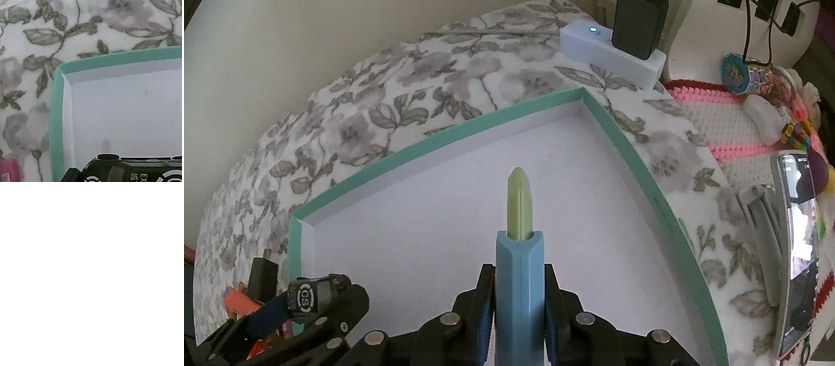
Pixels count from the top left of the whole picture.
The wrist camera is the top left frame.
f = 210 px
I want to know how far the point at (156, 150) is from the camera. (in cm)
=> 14.6 centimeters
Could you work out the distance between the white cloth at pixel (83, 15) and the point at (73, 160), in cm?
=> 15.9 centimeters
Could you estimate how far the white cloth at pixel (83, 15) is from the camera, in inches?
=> 9.0 inches
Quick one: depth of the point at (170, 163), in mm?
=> 88 millimeters
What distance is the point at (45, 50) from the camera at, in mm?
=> 218 millimeters
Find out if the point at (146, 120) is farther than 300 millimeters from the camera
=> nope
